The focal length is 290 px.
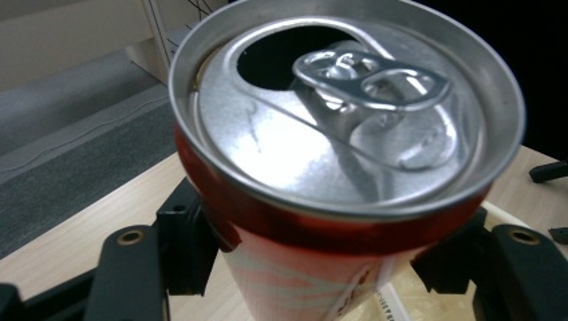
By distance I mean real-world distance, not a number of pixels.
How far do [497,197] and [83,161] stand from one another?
5.089ft

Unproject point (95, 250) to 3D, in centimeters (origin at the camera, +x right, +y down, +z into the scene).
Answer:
(-22.8, 10.9, 34.9)

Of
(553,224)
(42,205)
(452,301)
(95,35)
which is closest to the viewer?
(452,301)

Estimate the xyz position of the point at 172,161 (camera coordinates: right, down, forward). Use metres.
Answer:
(-0.173, 0.000, 0.448)

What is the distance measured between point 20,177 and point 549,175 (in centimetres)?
177.4

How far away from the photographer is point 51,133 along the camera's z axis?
148.0 centimetres

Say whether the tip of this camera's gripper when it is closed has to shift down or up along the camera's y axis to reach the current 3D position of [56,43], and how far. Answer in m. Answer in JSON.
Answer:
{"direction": "up", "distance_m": 0.507}

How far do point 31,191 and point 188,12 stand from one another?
1.203 meters

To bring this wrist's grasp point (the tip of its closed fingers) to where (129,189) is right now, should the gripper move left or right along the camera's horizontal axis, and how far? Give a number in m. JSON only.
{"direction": "left", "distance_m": 0.230}

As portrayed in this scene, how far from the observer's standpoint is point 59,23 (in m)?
1.199

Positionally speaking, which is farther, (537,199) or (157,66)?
(157,66)

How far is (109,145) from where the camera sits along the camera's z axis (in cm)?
141.5

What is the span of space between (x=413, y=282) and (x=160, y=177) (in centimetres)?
35.6

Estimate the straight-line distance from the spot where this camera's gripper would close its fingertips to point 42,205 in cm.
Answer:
147.2

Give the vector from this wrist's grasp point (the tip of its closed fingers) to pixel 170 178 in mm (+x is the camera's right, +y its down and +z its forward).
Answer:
(-175, 18, 311)

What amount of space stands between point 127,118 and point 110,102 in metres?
0.212

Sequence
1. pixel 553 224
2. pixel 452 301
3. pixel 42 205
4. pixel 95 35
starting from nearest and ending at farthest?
1. pixel 452 301
2. pixel 553 224
3. pixel 42 205
4. pixel 95 35

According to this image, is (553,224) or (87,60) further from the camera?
(87,60)

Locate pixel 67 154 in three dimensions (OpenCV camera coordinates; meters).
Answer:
(-1.033, -0.031, 1.376)

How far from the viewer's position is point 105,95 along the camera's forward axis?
1.695 metres

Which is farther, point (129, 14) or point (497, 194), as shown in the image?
point (129, 14)

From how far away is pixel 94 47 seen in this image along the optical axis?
4.382ft

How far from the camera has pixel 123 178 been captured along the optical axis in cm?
127.3

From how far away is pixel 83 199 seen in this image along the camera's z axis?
1.197m

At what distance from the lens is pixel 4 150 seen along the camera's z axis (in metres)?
1.400

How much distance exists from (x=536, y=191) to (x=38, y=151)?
1827 mm

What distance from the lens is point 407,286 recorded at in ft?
0.990
